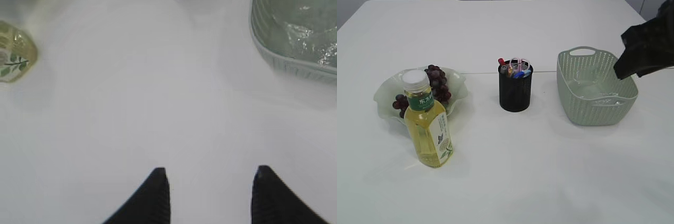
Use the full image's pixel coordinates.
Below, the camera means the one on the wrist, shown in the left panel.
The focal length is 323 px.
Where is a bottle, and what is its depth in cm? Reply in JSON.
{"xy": [12, 52], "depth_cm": 36.4}
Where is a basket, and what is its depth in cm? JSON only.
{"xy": [264, 48], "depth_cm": 26.0}
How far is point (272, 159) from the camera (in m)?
0.339
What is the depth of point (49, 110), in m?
0.391
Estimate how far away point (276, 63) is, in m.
0.306
